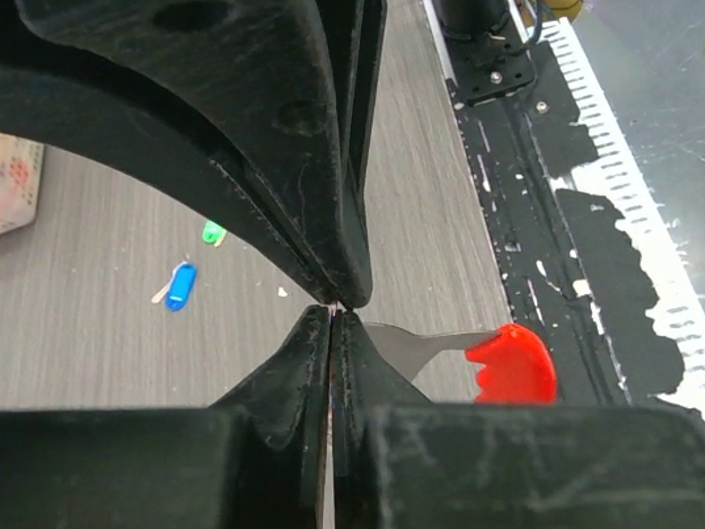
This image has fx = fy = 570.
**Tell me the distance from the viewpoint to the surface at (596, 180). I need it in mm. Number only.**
472

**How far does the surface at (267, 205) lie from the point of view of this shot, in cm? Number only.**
10.5

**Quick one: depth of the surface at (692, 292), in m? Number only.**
0.414

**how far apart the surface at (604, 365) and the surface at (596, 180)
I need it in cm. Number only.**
15.6

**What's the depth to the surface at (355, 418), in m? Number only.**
0.078

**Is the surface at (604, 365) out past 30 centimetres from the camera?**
yes

